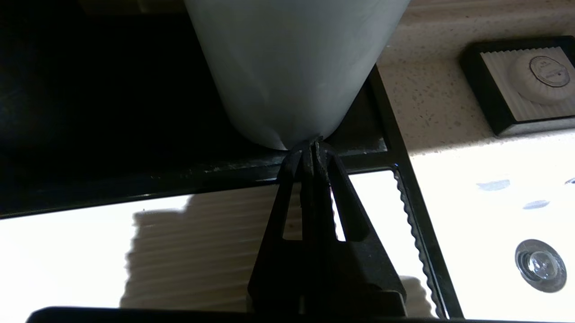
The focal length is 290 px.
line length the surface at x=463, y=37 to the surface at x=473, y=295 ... 200 mm
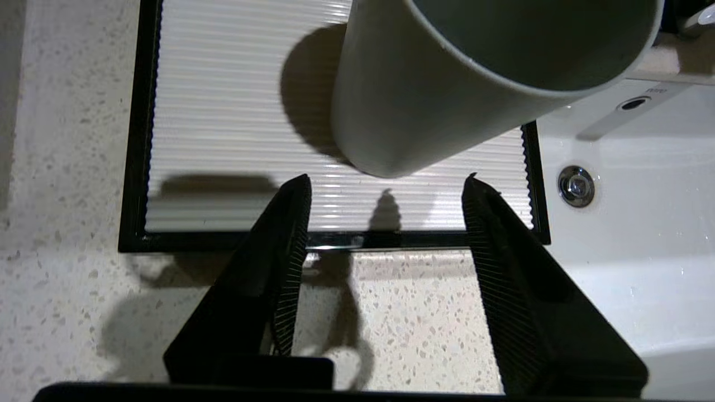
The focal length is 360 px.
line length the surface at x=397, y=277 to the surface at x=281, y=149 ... 130 mm
